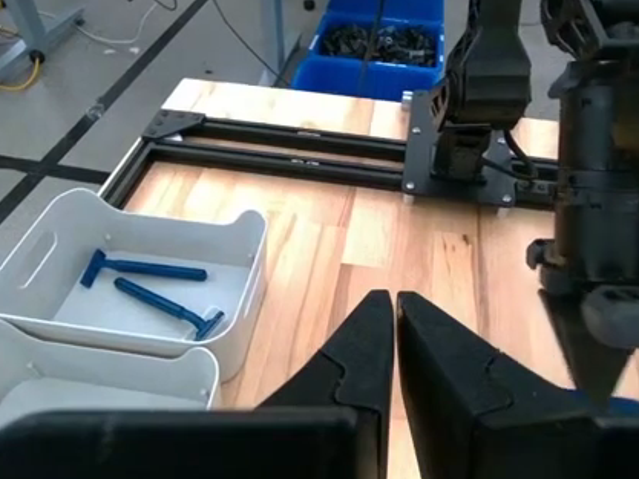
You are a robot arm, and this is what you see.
How far is point <319, 135> from point <97, 201>? Use mm. Return JSON. Answer: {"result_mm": 269}
Estimate depth: point <319, 135>. Use mm. Return JSON. Answer: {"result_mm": 615}
Which would the camera see as farther away: point <97, 201> or point <189, 101>? Return JSON. Answer: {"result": "point <189, 101>"}
Let me know the depth of point <307, 106>. Use mm. Return JSON. Answer: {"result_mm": 685}
Quick one: depth of point <397, 11>? Use mm. Return JSON. Answer: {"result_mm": 2226}
Which one's further back, point <606, 175> or point <405, 158>? Return JSON. Answer: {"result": "point <405, 158>"}
